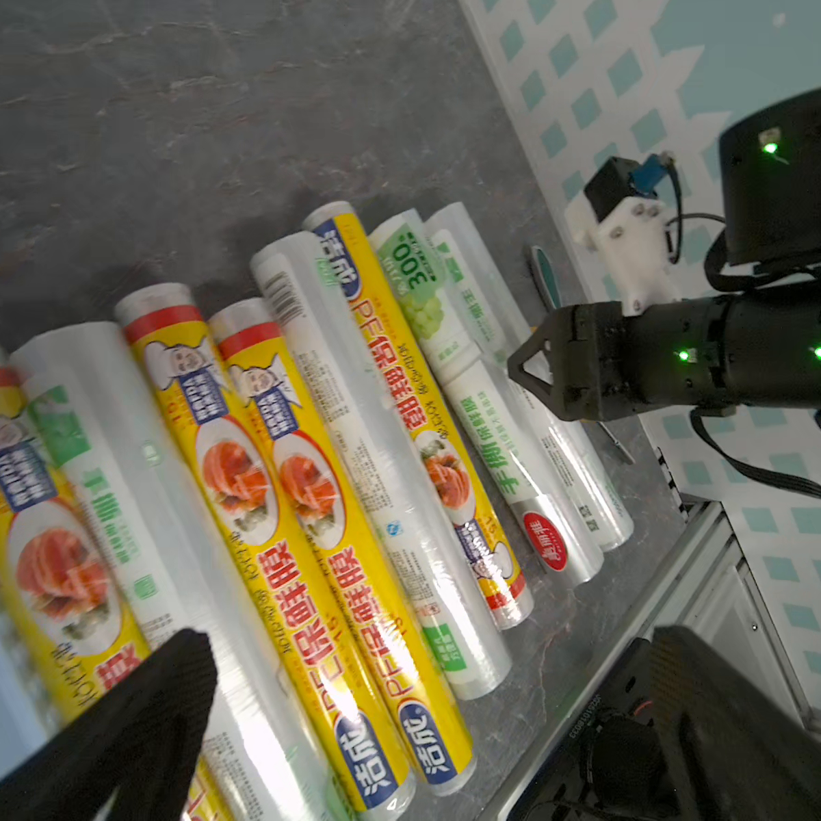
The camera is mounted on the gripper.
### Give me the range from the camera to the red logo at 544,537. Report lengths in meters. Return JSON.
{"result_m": 0.364}

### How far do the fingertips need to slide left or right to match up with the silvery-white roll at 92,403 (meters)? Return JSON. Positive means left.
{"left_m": 0.157}

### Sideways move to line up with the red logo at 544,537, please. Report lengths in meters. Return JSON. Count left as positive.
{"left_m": -0.095}

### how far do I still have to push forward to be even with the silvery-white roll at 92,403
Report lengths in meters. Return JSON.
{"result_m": 0.130}

